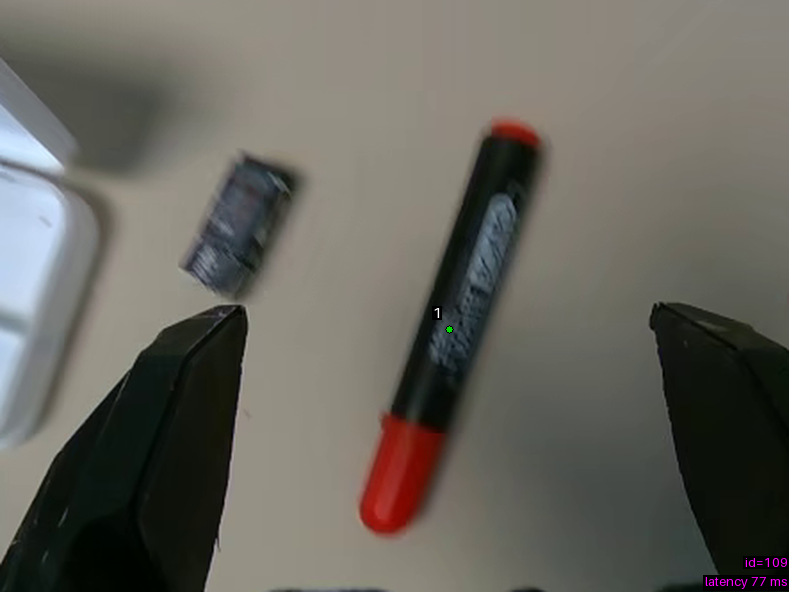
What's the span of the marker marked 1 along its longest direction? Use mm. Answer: around 127 mm
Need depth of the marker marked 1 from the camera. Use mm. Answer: around 202 mm
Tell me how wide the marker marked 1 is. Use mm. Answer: around 19 mm
